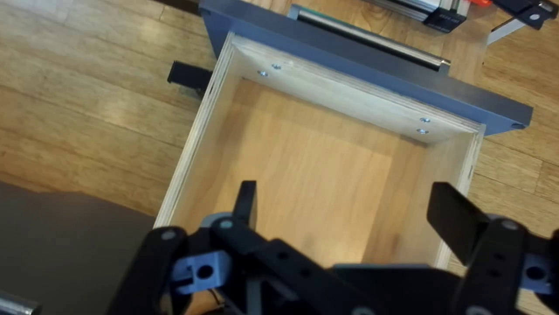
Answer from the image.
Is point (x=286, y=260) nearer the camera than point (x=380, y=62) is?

yes

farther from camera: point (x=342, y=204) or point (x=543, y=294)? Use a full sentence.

Of point (x=342, y=204) and point (x=543, y=294), the one farther from the camera is point (x=342, y=204).

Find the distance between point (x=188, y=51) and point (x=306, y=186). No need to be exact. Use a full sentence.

Between point (x=188, y=51) and point (x=306, y=186), the distance is 908 millimeters.

